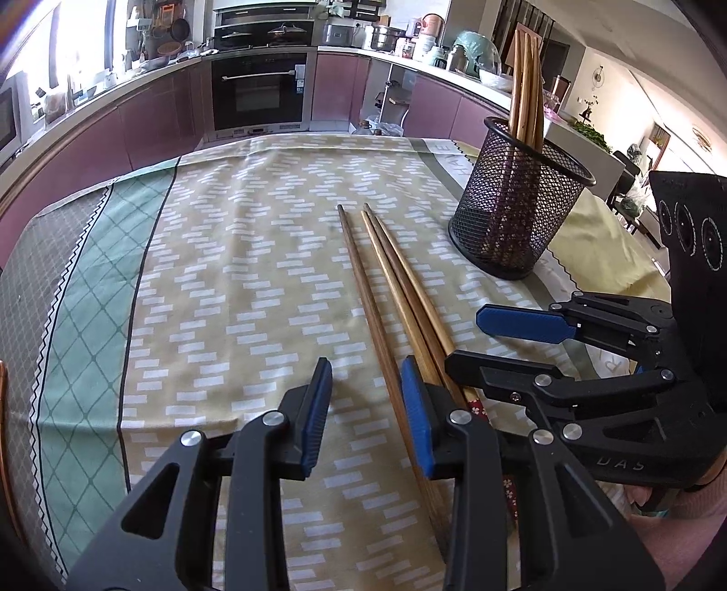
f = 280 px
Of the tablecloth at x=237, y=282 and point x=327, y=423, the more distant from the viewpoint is the tablecloth at x=237, y=282.
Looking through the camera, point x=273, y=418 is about 3.0 in away.
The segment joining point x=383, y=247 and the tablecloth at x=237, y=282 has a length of 3.9 in.
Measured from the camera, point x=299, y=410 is 3.3 in away.
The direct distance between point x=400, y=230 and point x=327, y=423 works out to 5.7 in.
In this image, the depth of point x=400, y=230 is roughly 8.1 in.
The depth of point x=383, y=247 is 7.4 in.
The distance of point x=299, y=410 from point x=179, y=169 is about 10.7 in.
